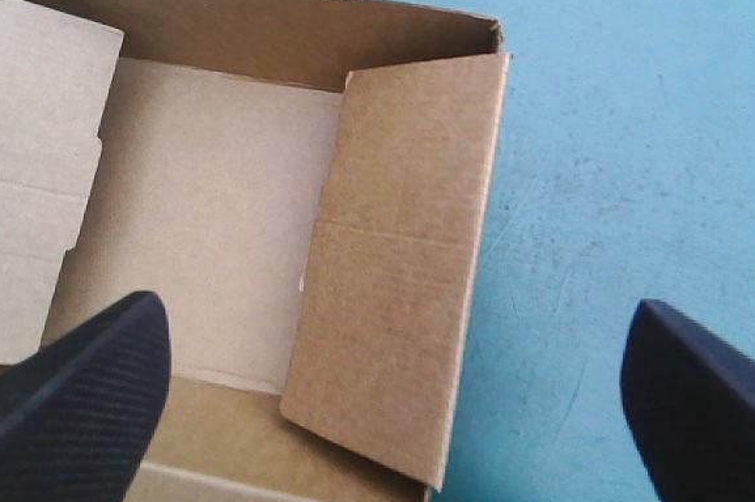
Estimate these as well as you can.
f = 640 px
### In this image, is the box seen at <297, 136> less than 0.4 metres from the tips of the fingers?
Yes

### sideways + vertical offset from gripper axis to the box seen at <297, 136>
Left 0.057 metres / down 0.043 metres

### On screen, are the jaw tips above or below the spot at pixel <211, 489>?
Above

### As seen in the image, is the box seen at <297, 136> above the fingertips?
Yes

